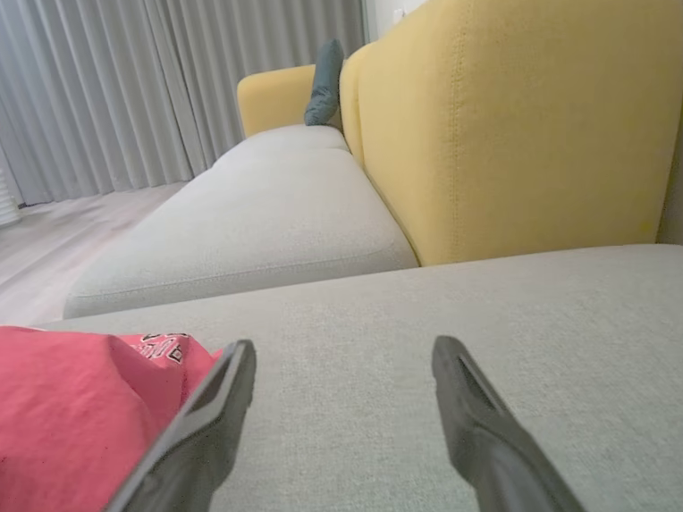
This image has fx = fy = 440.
Operator: i need the depth for point (18, 247)
Measure in centimeters. Tell me briefly.
Robot: The depth is 250.9cm.
Operator: What's the distance from my viewpoint to point (408, 297) in centimeters? Tell me briefly.
Robot: The camera is 39.3cm from point (408, 297).
Operator: I want to know how far point (406, 70) is from the camera. Measure in centimeters. Tell me briefly.
Robot: It's roughly 72.7cm from the lens.
Operator: What distance separates point (24, 215) from the camera in centimeters? Tell me briefly.
Robot: Its depth is about 346.2cm.
